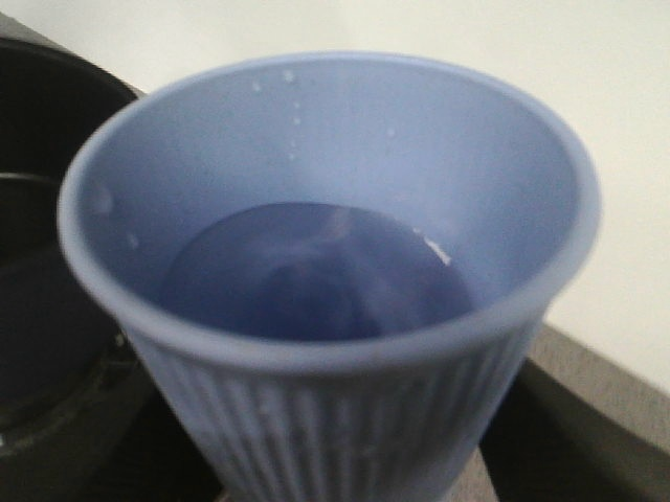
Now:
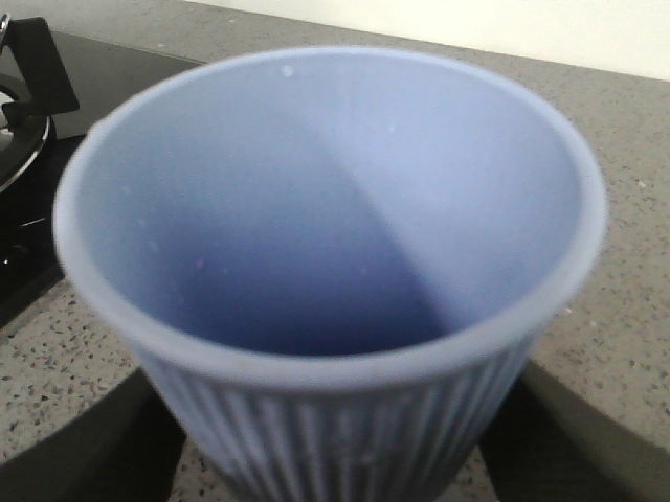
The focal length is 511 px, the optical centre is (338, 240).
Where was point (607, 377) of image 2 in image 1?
out of view
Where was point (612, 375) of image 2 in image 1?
out of view
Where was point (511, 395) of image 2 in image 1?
on the gripper
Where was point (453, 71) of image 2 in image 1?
moved
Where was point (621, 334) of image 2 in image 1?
out of view
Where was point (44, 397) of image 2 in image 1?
out of view
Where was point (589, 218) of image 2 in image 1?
moved
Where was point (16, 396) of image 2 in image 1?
out of view
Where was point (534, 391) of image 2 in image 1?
on the gripper
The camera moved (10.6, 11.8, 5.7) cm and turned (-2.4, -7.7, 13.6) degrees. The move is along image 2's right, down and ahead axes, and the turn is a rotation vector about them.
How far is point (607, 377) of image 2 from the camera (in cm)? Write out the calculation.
Match in image 1: out of view, so can't triangulate
Depth ≈ 17.1 cm
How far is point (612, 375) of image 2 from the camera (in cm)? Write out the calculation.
Match in image 1: out of view, so can't triangulate
Depth ≈ 17.2 cm
